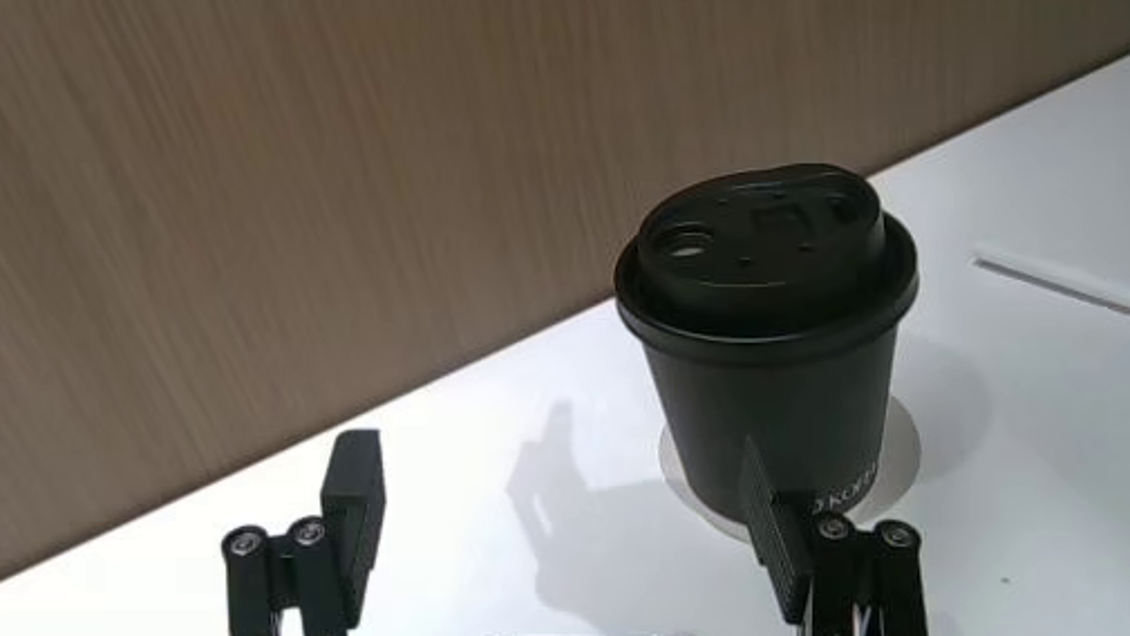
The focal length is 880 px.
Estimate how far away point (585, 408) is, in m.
0.37
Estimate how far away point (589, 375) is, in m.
0.39
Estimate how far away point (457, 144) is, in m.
0.38
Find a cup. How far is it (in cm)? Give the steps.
Location: (766, 283)
Opposite edges: (648, 353), (895, 331)
Size in pixels = √((895 − 648)² + (353 − 331)²) = 248 px
Physical size ≈ 6.8 cm
Distance from the camera = focal length × physical size ÷ size in pixels = 880 × 6.8 ÷ 248 = 24.1 cm
